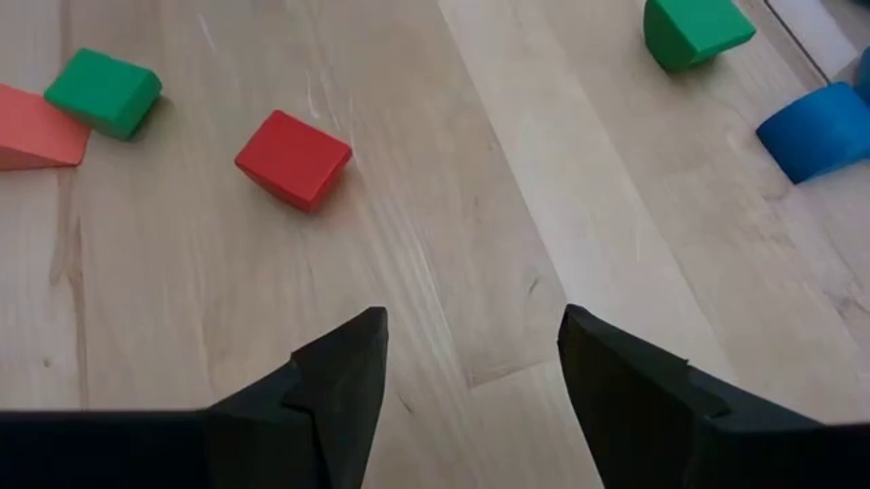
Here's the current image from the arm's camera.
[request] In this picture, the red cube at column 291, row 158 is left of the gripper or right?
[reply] left
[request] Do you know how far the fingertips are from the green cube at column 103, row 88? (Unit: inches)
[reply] 7.8
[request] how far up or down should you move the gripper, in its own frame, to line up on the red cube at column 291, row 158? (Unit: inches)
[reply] up 1.1
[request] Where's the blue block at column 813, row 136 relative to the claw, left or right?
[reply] right
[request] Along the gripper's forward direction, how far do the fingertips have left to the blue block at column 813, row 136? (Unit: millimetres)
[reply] 84
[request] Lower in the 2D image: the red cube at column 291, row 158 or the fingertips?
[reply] the fingertips
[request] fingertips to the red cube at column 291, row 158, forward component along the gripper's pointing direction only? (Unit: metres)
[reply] 0.082
